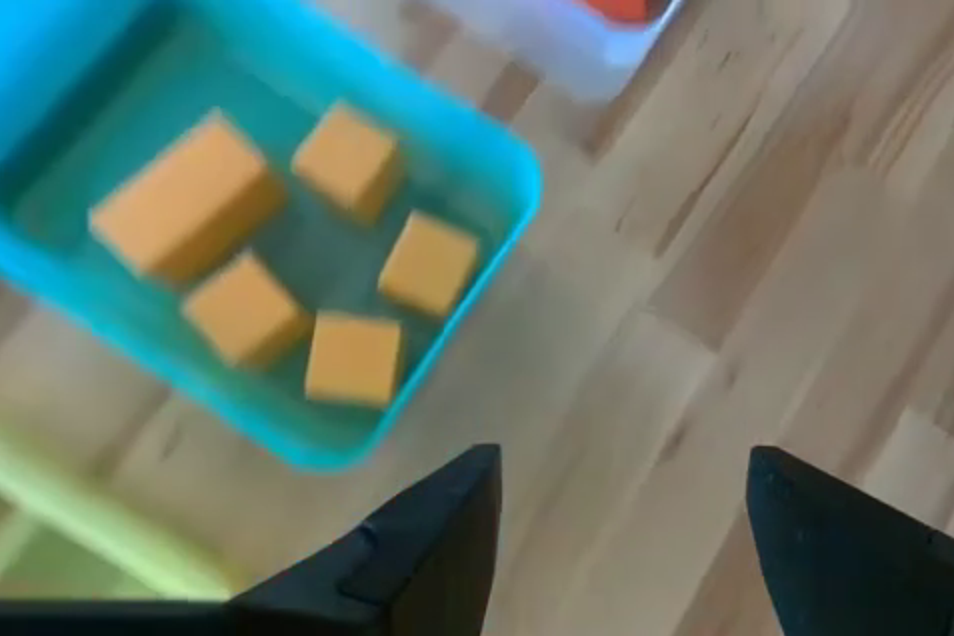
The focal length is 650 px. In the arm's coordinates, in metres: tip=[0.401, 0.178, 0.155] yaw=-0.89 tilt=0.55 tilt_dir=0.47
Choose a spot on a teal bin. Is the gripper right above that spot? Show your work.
Teal bin: at (81, 81)
Going straight down, the gripper lands at: (553, 483)
Offset right in the image ≈ -0.186 m
Offset up in the image ≈ 0.153 m
Image right, in the arm's axes = (cos(yaw), sin(yaw)) = (cos(-0.89), sin(-0.89)) = (0.629, -0.777)
Image up, in the arm's axes = (-sin(yaw), cos(yaw)) = (0.777, 0.629)
Move = offset right × image right + offset up × image up = -0.186 × (0.629, -0.777) + 0.153 × (0.777, 0.629) = (0.002, 0.241) m
Goal = tip + move = (0.401, 0.178) + (0.002, 0.241) = (0.403, 0.419) m
Length of the move = √(0.002² + 0.241²) = 0.241 m
Lined up (within 0.02 m)? 0.241 ≥ 0.02, so no
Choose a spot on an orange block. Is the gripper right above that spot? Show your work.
Orange block: at (245, 313)
Going straight down, the gripper lands at: (553, 483)
Offset right in the image ≈ -0.115 m
Offset up in the image ≈ 0.061 m
Image right, in the arm's axes = (cos(yaw), sin(yaw)) = (cos(-0.89), sin(-0.89)) = (0.629, -0.777)
Image up, in the arm's axes = (-sin(yaw), cos(yaw)) = (0.777, 0.629)
Move = offset right × image right + offset up × image up = -0.115 × (0.629, -0.777) + 0.061 × (0.777, 0.629) = (-0.025, 0.128) m
Goal = tip + move = (0.401, 0.178) + (-0.025, 0.128) = (0.376, 0.306) m
Length of the move = √((-0.025)² + 0.128²) = 0.130 m
Lined up (within 0.02 m)? 0.130 ≥ 0.02, so no
